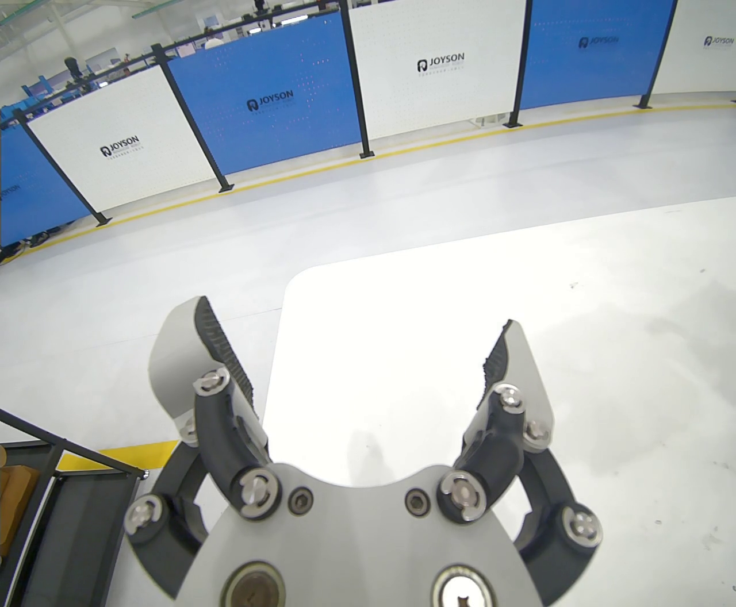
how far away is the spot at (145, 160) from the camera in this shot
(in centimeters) I'd say 241.7 centimeters.
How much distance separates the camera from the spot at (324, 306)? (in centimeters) Looks like 38.4 centimeters.
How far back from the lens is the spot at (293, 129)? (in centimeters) Roughly 240.8 centimeters from the viewpoint.
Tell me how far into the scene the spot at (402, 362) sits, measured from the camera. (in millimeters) Its depth is about 305 millimeters.
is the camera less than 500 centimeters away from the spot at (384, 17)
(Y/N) Y
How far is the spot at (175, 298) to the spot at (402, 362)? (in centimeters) Looks like 183.8 centimeters.
